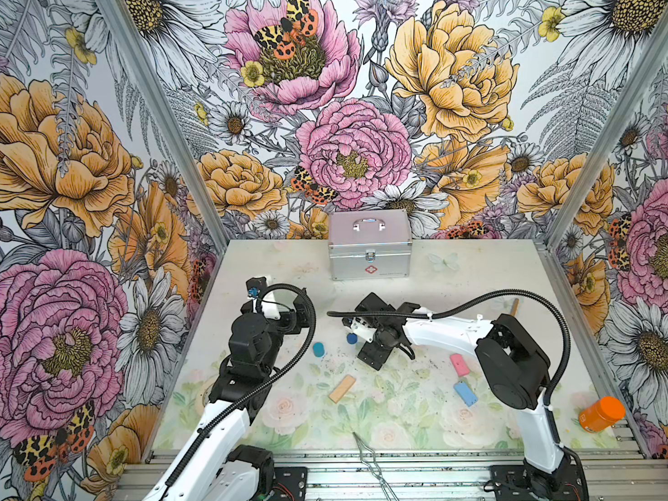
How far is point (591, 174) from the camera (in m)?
1.038
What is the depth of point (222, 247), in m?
1.243
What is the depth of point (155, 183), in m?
0.882
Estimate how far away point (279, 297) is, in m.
1.084
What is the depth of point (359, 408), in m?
0.861
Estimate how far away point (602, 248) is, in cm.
101.6
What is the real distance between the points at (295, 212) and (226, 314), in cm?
39.5
